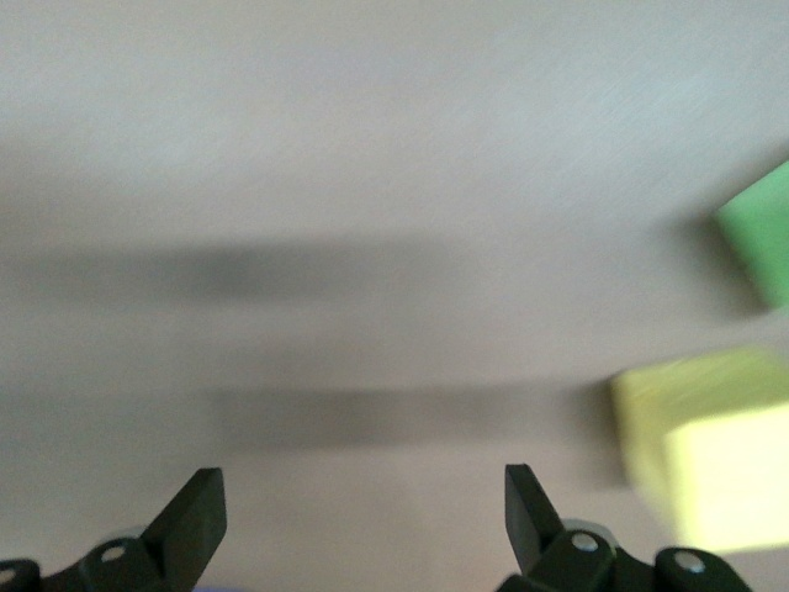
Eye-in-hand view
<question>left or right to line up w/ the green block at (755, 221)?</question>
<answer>Should be right.</answer>
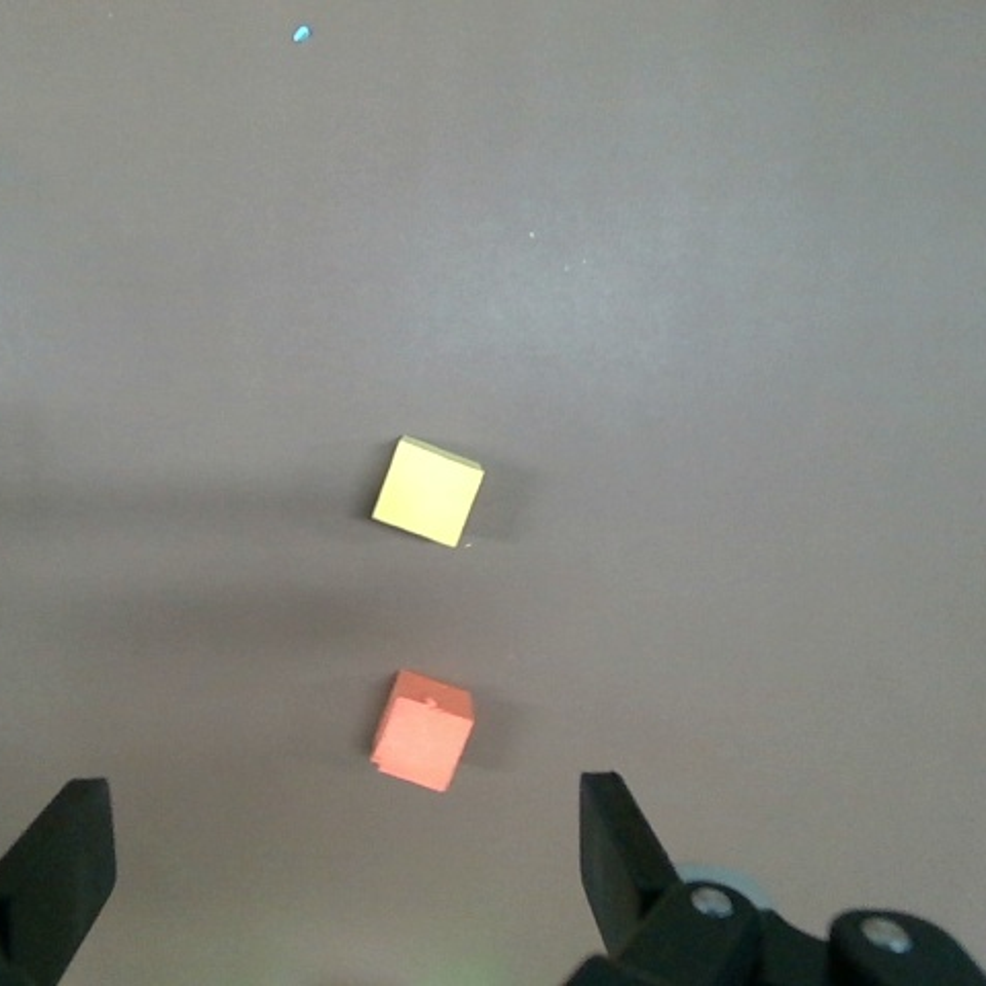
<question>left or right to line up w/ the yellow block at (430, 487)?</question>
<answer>Should be right.</answer>
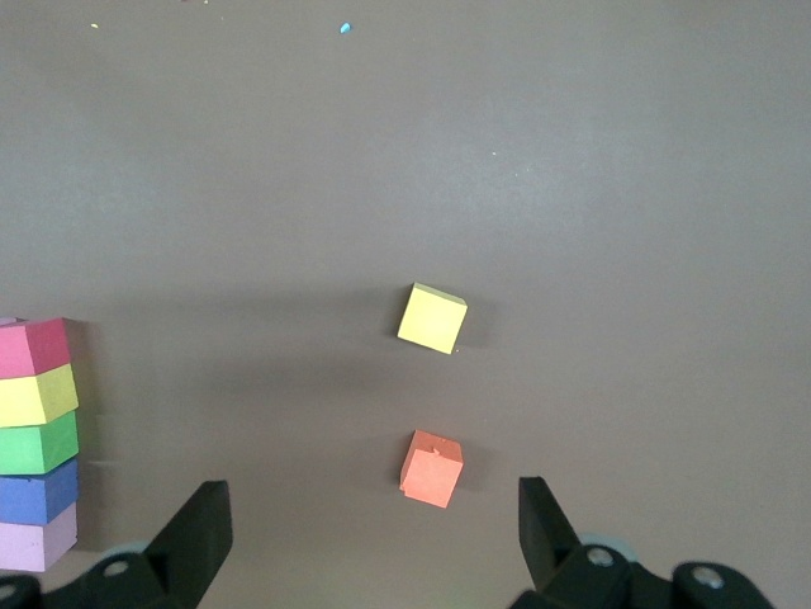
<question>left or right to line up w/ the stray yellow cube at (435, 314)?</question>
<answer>Should be right.</answer>
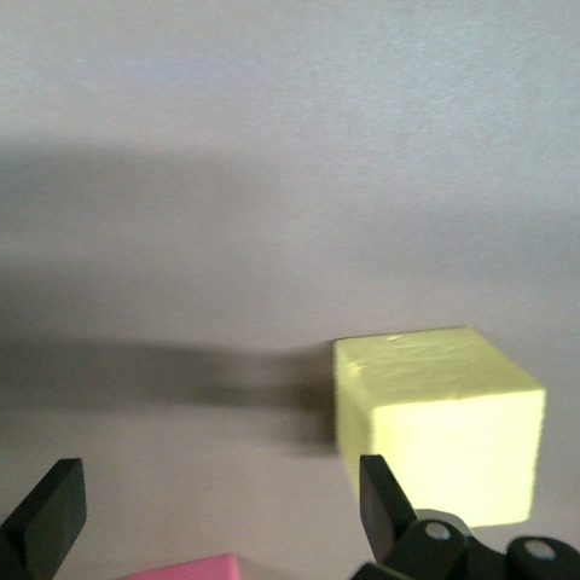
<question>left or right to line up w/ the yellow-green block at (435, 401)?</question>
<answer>Should be right.</answer>
